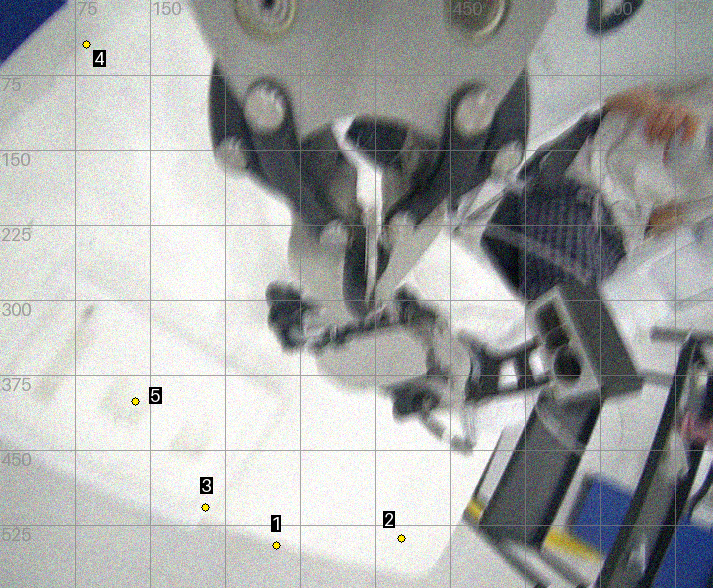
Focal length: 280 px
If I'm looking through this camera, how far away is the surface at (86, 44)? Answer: Roughly 33.5 centimetres.
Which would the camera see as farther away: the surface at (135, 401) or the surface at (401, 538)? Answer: That's the surface at (401, 538).
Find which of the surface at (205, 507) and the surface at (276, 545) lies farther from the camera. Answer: The surface at (276, 545) lies farther out.
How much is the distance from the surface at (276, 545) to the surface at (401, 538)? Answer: The distance is about 80.8 centimetres.
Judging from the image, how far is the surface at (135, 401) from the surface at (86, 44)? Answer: It comes to 48.5 centimetres.
